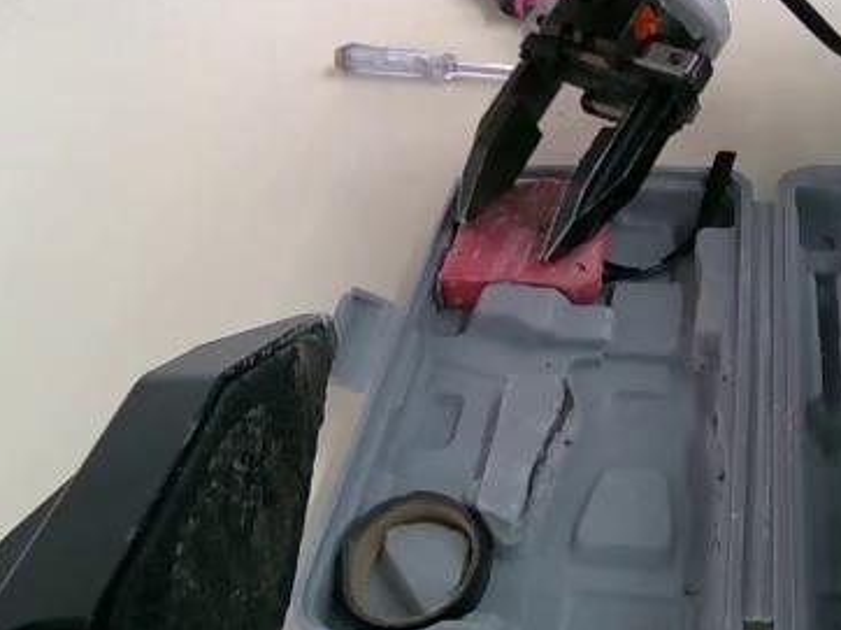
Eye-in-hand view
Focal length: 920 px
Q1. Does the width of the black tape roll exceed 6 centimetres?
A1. Nope

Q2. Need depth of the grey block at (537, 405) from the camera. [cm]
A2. 29.4 centimetres

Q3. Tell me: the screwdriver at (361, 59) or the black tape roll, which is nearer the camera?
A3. The black tape roll

